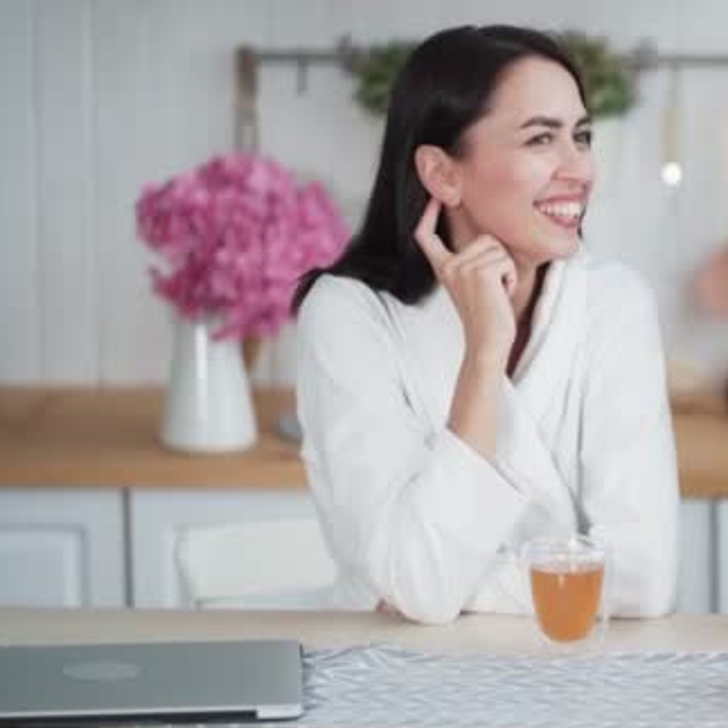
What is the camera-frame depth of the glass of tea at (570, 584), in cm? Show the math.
Edge pixels: (565, 536), (565, 646)
Actual size across the line of sight ≈ 10.9 cm
Size in the image = 646 - 536 = 110 px
Focal length ≈ 2910 px
Distance from the camera = focal length × actual size / size in the image = 2910 × 10.9 / 110 = 288.4 cm
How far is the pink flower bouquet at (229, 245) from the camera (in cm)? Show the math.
Edge pixels: (136, 229), (349, 229)
Actual size across the line of sight ≈ 30.7 cm
Size in the image = 349 - 136 = 213 px
Distance from the camera = focal length × actual size / size in the image = 2910 × 30.7 / 213 = 419.4 cm
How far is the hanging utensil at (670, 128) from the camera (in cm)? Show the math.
Edge pixels: (671, 69), (671, 186)
Actual size across the line of sight ≈ 18.9 cm
Size in the image = 186 - 69 = 117 px
Distance from the camera = focal length × actual size / size in the image = 2910 × 18.9 / 117 = 470.1 cm
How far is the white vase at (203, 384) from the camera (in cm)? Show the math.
Edge pixels: (209, 320), (209, 454)
Actual size across the line of sight ≈ 19.6 cm
Size in the image = 454 - 320 = 134 px
Distance from the camera = focal length × actual size / size in the image = 2910 × 19.6 / 134 = 425.6 cm
